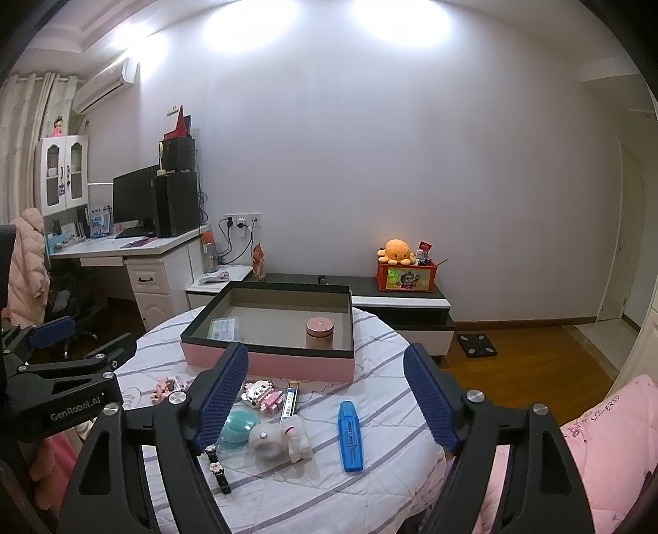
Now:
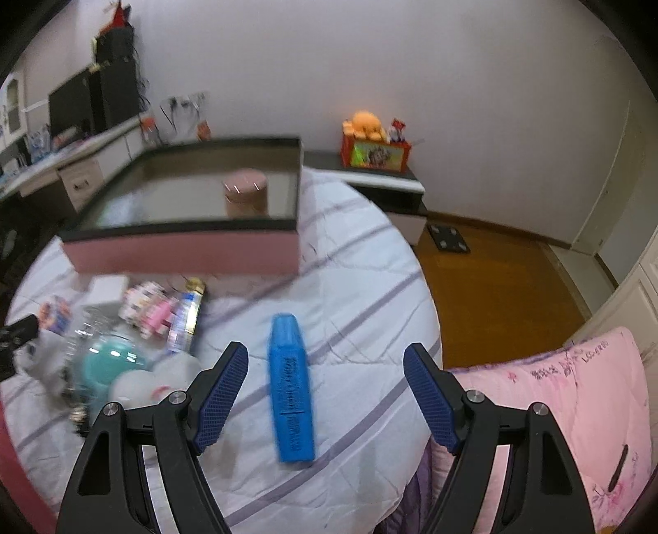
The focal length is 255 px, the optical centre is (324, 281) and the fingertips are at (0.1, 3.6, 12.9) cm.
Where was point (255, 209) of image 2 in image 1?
[325, 341]
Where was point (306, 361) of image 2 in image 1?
[358, 424]
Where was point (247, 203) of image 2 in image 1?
[320, 337]
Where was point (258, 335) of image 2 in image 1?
[331, 412]
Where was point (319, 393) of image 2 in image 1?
[365, 439]
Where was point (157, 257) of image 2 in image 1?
[261, 366]
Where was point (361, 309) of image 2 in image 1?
[389, 400]
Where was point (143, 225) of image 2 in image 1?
[251, 345]
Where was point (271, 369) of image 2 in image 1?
[340, 427]
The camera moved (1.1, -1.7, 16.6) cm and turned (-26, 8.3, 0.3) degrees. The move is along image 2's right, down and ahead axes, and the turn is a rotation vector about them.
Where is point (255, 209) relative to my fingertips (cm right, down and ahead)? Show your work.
Same point in image 1: (325, 341)
Lens distortion: too large to triangulate
Estimated depth: about 23.3 cm
Right of the camera: about -6.6 cm
Down from the camera: about -7.0 cm
From the fingertips = (right, down, depth) - fingertips = (-6.6, -7.0, 23.3) - (0.1, 3.6, 12.9) = (-6.7, -10.6, 10.4) cm
Would the fingertips close on that exact spot? no
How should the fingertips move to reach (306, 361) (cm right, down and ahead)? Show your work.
Same point in image 1: (358, 424)
Lens distortion: too large to triangulate
Estimated depth: about 16.0 cm
Right of the camera: about -1.2 cm
Down from the camera: about 5.2 cm
From the fingertips = (right, down, depth) - fingertips = (-1.2, 5.2, 16.0) - (0.1, 3.6, 12.9) = (-1.3, 1.6, 3.1) cm
Would the fingertips close on that exact spot? no
